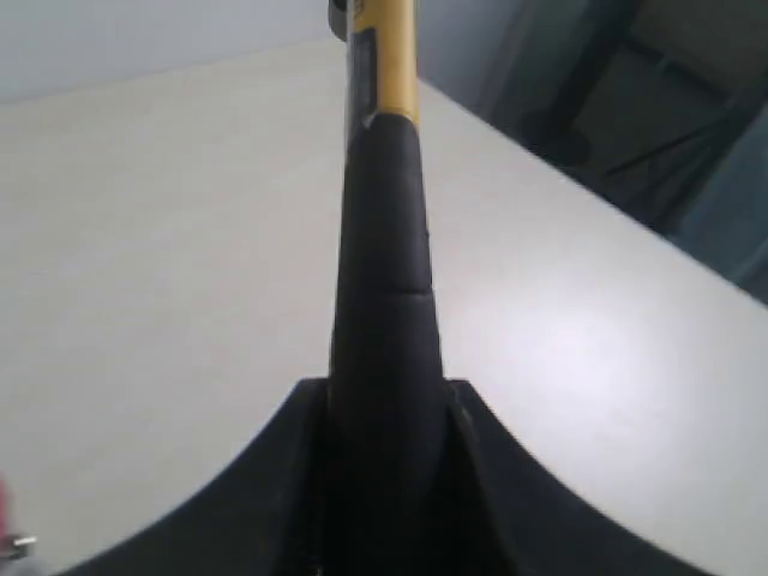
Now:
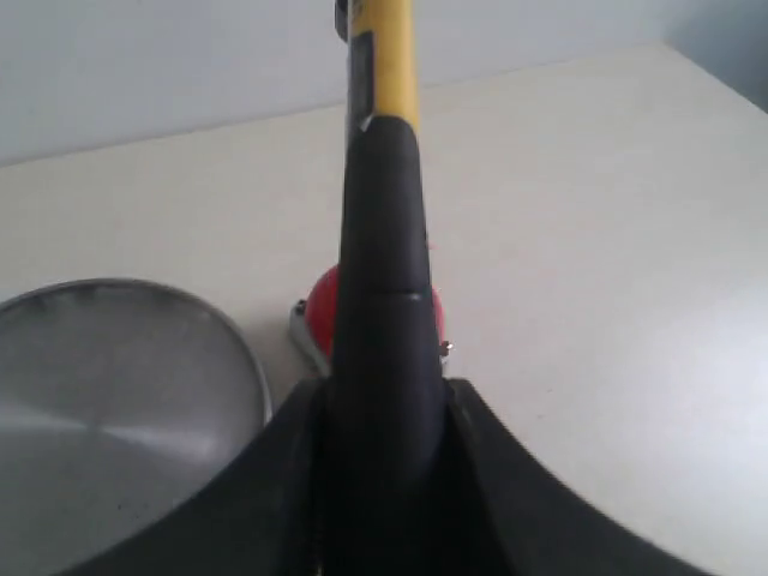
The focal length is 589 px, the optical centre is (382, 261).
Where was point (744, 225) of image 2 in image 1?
[447, 243]
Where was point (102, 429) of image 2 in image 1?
out of view
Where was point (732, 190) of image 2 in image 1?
[434, 203]
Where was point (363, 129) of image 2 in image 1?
moved
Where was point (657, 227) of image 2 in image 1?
hidden
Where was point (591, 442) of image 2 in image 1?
out of view
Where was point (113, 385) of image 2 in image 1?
out of view
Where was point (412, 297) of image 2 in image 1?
moved
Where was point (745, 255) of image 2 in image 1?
[450, 279]
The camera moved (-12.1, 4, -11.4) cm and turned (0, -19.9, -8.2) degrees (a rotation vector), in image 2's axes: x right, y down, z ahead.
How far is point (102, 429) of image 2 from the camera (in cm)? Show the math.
Match in image 1: out of view, so can't triangulate
Depth by eye ≈ 34.6 cm
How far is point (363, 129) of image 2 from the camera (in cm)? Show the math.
Match in image 1: it moved, so can't triangulate
Depth by eye ≈ 12.3 cm
